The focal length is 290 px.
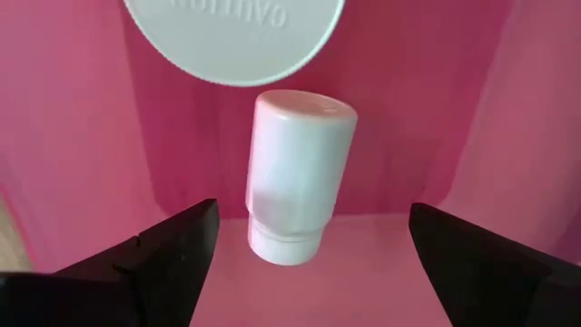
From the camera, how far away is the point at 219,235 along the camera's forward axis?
0.17m

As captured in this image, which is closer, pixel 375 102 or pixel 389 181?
pixel 375 102

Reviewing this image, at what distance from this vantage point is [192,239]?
0.09 metres

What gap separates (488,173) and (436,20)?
3.37 inches

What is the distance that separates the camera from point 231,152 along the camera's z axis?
145 millimetres

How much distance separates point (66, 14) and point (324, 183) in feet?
0.39

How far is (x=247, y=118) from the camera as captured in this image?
0.455 feet

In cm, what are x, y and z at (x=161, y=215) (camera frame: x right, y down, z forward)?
(-7.1, 2.7, 15.7)

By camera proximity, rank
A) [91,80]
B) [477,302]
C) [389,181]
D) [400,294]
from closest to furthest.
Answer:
[477,302] → [91,80] → [389,181] → [400,294]

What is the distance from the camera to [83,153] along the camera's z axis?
0.449 ft

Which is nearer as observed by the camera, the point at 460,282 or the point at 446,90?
the point at 460,282

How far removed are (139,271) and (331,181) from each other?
0.241ft

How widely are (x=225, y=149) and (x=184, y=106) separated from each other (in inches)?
1.07

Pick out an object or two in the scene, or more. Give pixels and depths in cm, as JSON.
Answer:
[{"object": "white pill bottle", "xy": [295, 173], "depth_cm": 10.7}]

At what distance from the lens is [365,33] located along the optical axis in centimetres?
12.8

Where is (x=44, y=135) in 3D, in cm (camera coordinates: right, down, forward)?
(-11.2, -1.4, 13.1)

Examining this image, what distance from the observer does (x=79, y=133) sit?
13.3 centimetres

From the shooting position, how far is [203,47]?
61 mm
